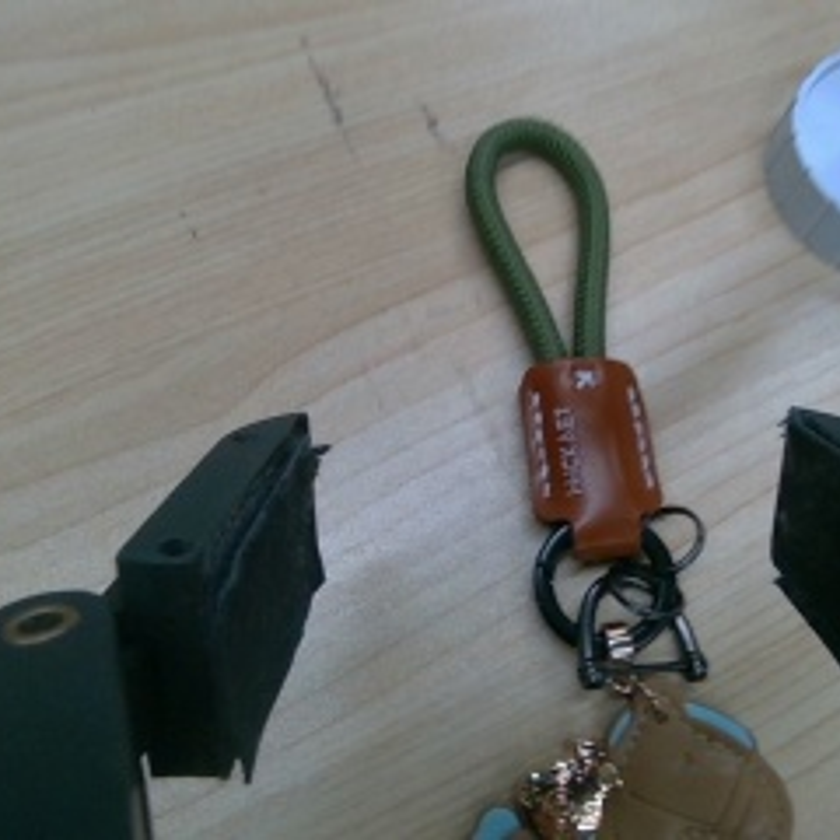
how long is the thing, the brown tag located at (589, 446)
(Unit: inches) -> 1.6 inches.
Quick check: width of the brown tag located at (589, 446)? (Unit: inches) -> 1.0 inches.
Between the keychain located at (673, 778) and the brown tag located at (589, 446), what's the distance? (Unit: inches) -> 2.4 inches.
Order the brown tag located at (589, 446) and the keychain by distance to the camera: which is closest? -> The keychain.
